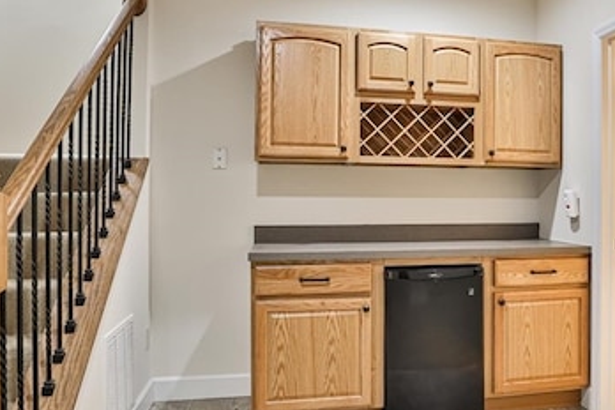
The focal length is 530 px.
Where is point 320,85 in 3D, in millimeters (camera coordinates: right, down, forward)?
(91, -663, 2972)

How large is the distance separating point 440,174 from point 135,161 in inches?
70.9

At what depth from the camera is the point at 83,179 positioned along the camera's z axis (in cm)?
286

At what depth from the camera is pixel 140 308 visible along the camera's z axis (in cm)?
303

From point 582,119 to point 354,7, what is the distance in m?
1.56

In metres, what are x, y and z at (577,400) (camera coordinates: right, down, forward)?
(1.57, 1.14, 2.85)

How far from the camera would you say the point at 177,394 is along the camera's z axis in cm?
329

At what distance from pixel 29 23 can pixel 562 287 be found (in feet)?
12.6

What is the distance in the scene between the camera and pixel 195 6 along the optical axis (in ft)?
10.9

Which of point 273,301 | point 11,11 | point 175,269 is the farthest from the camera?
point 11,11

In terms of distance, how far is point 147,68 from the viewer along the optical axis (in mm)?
3157

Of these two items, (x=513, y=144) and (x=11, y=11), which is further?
(x=11, y=11)

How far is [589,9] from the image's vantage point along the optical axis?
2.76m

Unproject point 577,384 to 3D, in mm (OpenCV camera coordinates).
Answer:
(1525, 1020, 2767)

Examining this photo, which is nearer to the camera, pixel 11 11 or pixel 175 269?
pixel 175 269

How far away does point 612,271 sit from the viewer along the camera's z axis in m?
2.66

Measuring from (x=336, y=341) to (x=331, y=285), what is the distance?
0.95ft

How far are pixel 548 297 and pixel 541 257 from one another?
23 cm

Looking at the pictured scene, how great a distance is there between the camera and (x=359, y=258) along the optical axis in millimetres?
2701

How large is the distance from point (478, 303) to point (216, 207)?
1624mm

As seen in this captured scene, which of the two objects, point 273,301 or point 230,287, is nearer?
point 273,301

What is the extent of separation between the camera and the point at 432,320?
8.83 feet

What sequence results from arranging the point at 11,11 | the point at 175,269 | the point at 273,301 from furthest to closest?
the point at 11,11
the point at 175,269
the point at 273,301
